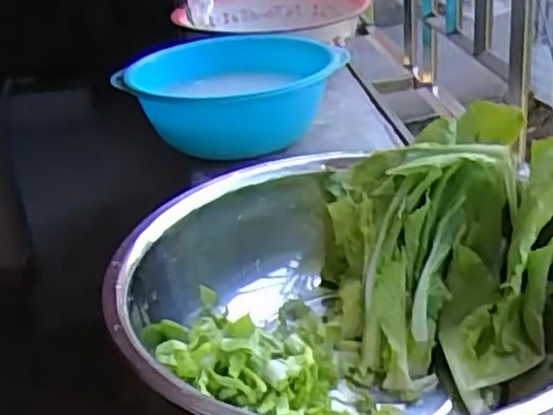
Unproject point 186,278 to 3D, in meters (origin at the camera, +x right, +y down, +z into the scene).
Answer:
(-0.071, 0.056, 0.572)

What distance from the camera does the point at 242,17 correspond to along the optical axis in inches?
51.23

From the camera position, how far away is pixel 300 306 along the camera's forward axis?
599 mm

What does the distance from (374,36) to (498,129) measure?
70.3 cm

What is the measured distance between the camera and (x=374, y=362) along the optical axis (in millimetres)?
527

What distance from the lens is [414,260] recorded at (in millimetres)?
528

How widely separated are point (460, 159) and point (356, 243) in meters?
0.107

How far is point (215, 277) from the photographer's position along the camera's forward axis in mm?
595

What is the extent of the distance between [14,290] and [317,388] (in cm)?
204.7

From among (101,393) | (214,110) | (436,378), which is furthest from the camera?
(101,393)

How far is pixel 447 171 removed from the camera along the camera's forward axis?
54.2cm

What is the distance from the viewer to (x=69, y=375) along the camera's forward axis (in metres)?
2.217

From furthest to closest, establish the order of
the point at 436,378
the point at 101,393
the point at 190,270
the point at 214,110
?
the point at 101,393
the point at 214,110
the point at 190,270
the point at 436,378

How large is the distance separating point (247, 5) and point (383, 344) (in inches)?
35.23

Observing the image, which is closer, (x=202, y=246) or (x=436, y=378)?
(x=436, y=378)

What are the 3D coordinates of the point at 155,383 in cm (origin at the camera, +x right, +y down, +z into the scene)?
(-6.6, 9.6, 39.5)

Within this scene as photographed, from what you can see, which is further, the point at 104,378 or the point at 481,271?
the point at 104,378

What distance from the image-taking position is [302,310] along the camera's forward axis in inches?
23.15

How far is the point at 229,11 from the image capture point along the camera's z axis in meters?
1.286

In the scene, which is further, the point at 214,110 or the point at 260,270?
the point at 214,110

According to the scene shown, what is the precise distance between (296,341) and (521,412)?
0.185 metres

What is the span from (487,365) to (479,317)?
39 millimetres

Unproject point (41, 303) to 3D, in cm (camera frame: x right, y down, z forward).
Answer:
(-76.1, 30.9, 233.5)
